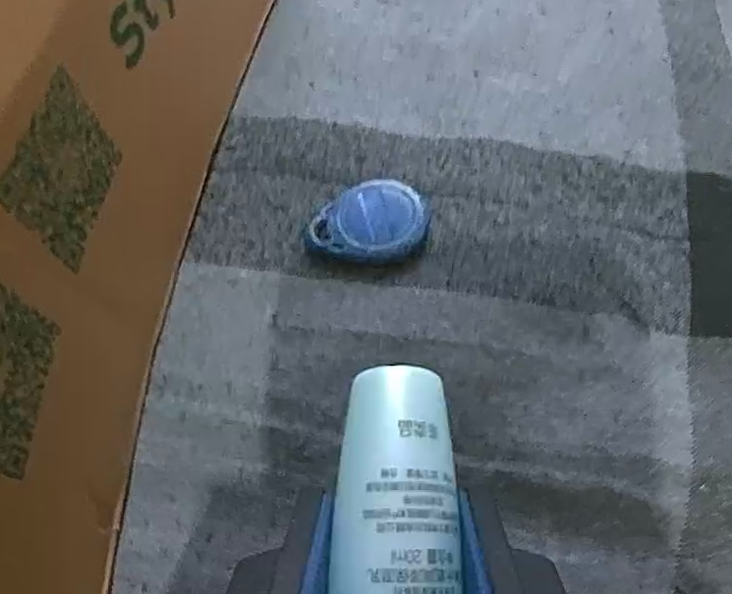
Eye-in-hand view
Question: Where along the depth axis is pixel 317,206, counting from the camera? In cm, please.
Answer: about 17.2 cm

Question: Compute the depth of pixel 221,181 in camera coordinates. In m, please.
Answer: about 0.179 m

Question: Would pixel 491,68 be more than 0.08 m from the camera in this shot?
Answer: yes

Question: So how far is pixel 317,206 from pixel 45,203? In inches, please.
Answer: about 3.2 in

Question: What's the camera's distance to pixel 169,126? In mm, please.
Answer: about 152 mm

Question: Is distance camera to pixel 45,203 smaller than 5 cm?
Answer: no

